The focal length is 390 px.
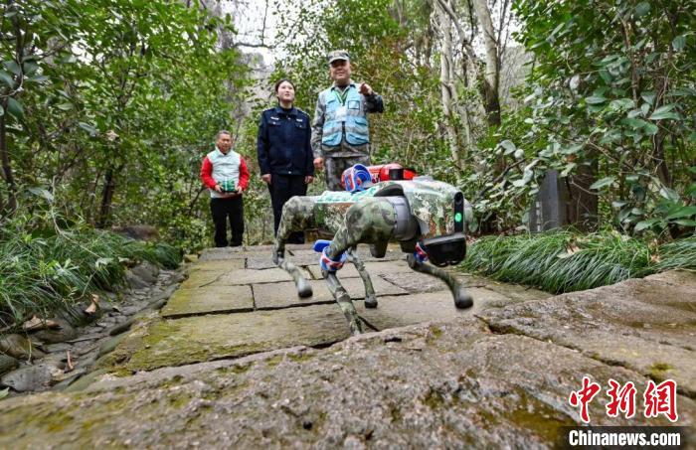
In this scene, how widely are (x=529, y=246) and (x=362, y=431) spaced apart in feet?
8.01

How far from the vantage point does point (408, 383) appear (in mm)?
889

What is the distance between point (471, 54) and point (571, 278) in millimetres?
4017

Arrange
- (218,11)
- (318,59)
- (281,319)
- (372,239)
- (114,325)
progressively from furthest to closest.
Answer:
(218,11)
(318,59)
(114,325)
(281,319)
(372,239)

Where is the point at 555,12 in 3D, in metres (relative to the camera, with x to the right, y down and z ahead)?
(1.39, -1.43, 2.62)

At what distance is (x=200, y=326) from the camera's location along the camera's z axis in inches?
70.5

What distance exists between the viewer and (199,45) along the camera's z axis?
122 inches

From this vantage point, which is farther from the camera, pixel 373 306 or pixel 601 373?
pixel 373 306

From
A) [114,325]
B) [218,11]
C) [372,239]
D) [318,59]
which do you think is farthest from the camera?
[218,11]

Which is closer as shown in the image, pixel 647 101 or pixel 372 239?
pixel 372 239

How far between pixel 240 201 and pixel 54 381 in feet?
11.5

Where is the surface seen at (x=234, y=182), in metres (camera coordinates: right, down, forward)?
(-1.43, -0.54, 4.89)

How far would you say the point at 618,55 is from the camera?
2334 mm

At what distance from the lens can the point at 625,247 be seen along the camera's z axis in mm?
2344

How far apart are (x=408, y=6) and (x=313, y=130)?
849cm

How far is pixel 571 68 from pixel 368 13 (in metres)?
4.87

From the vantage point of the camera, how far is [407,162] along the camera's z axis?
583 cm

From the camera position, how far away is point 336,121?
3.12m

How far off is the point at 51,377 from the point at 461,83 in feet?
23.8

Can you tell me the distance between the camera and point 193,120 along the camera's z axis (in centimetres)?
666

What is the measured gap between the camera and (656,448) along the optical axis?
67 centimetres

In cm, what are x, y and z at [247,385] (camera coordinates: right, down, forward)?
(-23, 37, 90)

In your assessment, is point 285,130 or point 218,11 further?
point 218,11
